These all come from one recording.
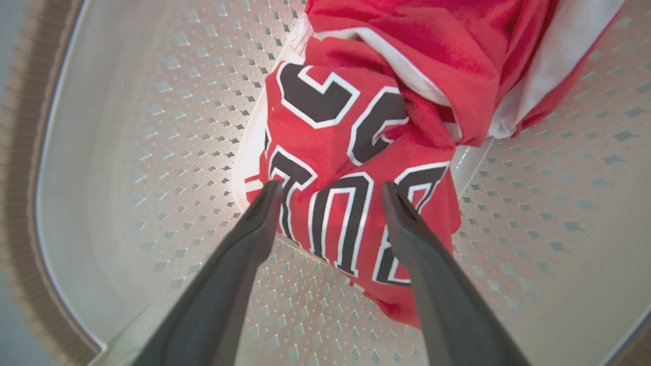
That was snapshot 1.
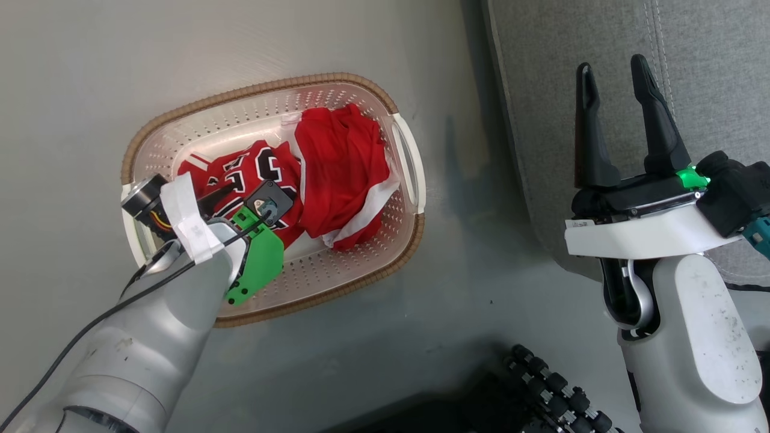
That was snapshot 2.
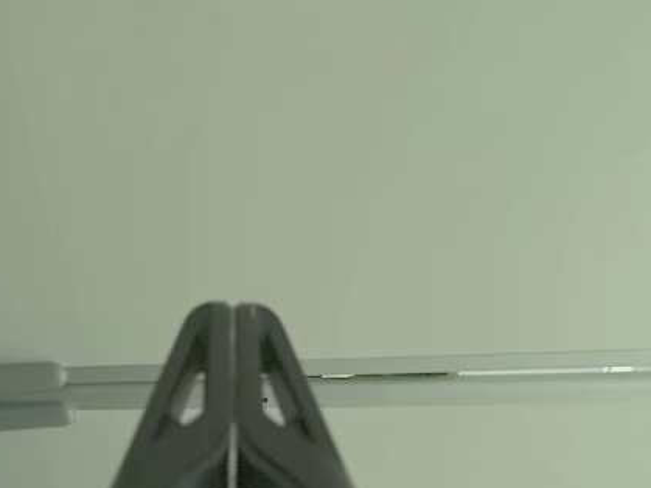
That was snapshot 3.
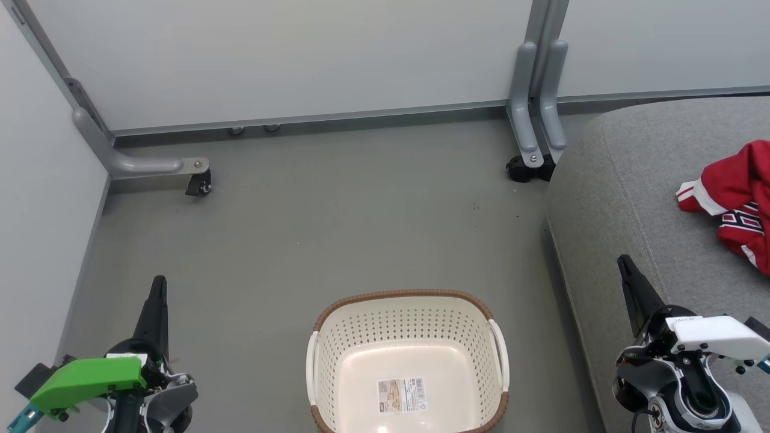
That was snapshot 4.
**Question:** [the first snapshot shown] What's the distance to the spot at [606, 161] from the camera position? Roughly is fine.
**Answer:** The z-distance from the camera to the spot at [606, 161] is 135 mm.

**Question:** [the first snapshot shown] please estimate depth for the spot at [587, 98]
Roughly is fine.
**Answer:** From the lens, the spot at [587, 98] is about 157 mm away.

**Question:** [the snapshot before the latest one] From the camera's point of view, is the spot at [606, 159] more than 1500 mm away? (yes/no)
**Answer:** no

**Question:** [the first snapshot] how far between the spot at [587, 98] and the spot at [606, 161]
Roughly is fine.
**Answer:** The distance separating the spot at [587, 98] and the spot at [606, 161] is roughly 50 mm.

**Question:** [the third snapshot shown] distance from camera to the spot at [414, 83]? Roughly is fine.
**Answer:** As far as I can tell, the spot at [414, 83] is 787 mm from the camera.

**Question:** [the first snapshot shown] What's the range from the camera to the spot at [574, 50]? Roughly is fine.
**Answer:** The spot at [574, 50] is at a depth of 118 mm.

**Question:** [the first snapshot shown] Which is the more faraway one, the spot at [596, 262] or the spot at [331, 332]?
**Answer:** For the spot at [596, 262] versus the spot at [331, 332], the deeper object is the spot at [331, 332].

